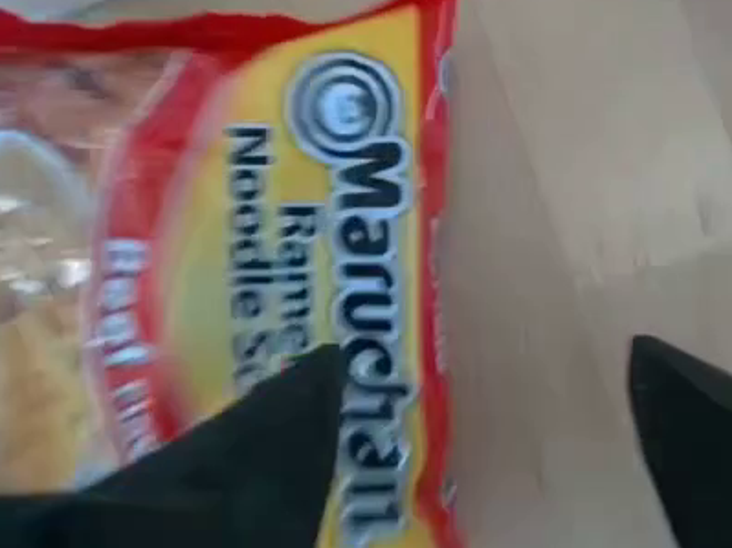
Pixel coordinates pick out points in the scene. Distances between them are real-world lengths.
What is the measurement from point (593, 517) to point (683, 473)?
0.204ft

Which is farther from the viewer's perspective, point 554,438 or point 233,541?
point 554,438

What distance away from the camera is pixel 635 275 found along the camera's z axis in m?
0.137

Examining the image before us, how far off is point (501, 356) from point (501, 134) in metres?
0.056

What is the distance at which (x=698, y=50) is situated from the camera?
0.137m

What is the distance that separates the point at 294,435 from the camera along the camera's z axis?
76mm

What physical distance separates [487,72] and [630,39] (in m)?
0.036

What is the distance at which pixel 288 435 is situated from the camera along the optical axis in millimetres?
75

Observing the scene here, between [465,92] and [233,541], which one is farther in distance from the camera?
[465,92]

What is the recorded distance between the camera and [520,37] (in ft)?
0.488

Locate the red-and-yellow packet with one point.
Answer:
[208, 257]

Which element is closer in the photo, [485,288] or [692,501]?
[692,501]

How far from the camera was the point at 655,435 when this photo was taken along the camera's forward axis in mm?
88

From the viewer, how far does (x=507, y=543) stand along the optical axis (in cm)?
13.9

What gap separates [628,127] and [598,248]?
0.102 feet

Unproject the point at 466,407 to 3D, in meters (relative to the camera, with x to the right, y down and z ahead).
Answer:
(0.025, 0.033, 0.144)

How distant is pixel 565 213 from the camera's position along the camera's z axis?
0.466 ft

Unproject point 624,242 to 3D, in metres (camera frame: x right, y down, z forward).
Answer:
(0.063, -0.008, 0.138)
